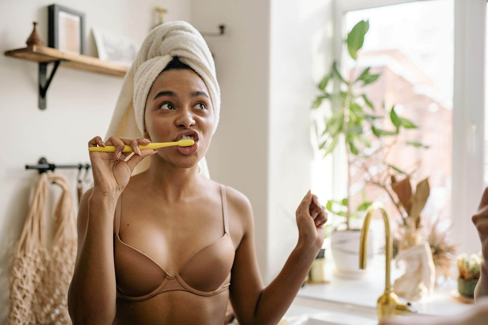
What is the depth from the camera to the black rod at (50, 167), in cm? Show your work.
Edges: (24, 167), (89, 164)
Actual size parallel to the image plane ≈ 18.4 cm
Apparent size = √((89 − 24)² + (167 − 164)²) = 65 px
Focal length ≈ 420 px
Depth = focal length × actual size ÷ apparent size = 420 × 18.4 ÷ 65 = 118.9 cm
